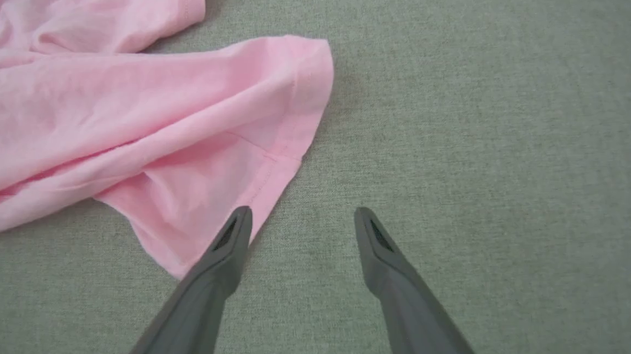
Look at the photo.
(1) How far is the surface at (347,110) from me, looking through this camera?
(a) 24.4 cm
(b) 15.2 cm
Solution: b
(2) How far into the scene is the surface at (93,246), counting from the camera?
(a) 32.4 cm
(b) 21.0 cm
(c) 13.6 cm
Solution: c
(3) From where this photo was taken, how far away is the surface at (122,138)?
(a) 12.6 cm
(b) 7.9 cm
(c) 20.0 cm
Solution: a
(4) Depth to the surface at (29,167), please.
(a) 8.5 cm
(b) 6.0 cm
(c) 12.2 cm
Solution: c
